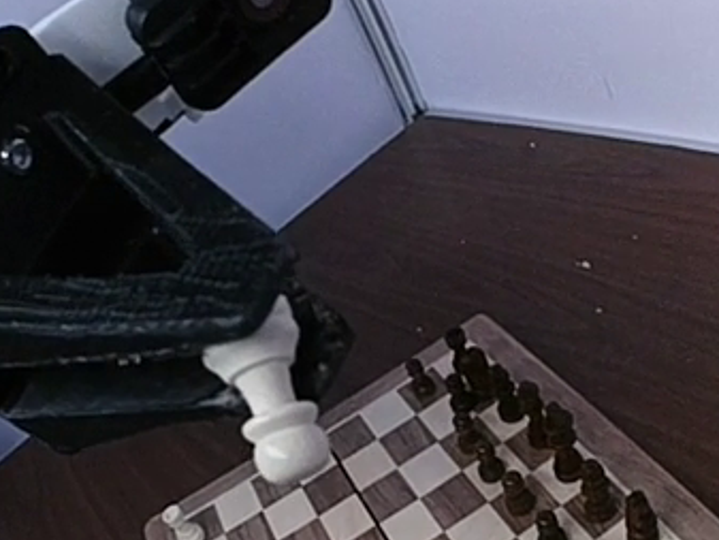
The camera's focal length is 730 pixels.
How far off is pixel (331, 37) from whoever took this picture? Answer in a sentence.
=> I'd say 33.8 inches.
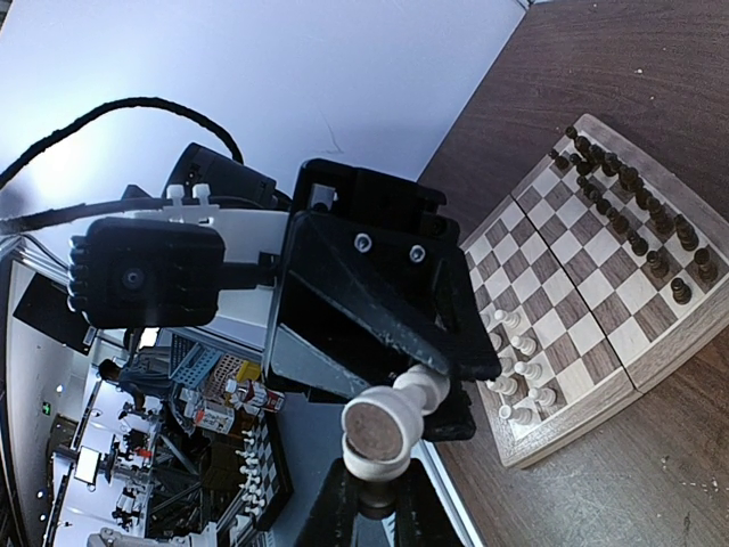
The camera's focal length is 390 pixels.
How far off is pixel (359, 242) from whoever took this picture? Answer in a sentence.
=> I'd say 5.3 inches.
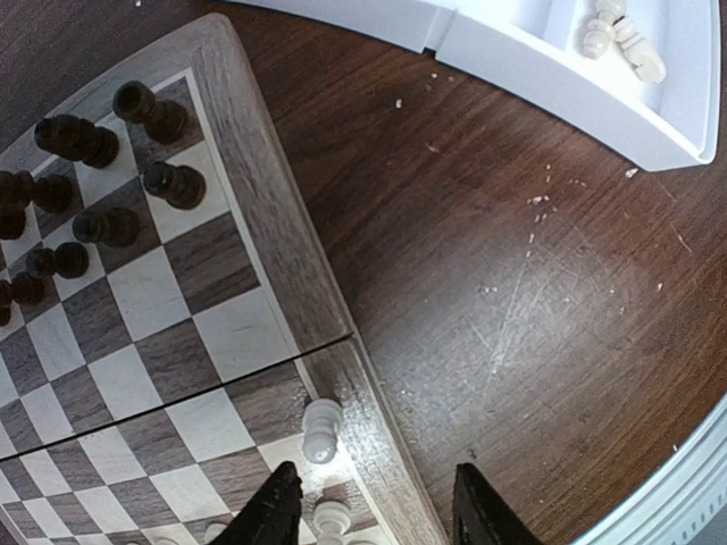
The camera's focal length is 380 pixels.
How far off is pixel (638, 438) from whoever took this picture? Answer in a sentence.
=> I'd say 7.2 inches.
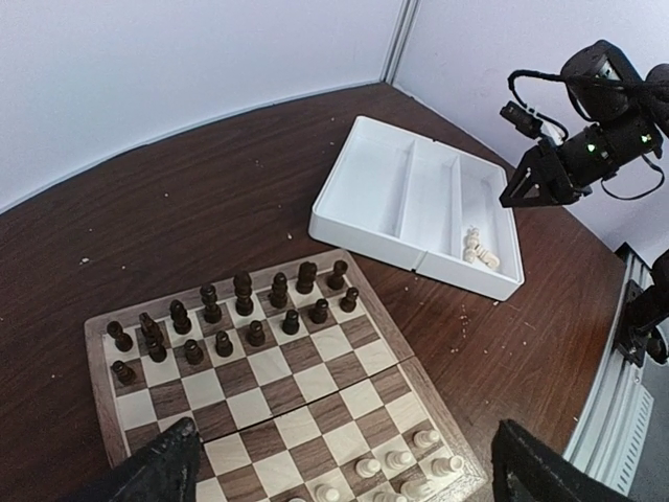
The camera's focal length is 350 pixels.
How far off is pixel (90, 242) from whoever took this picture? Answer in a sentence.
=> I'd say 13.8 inches.
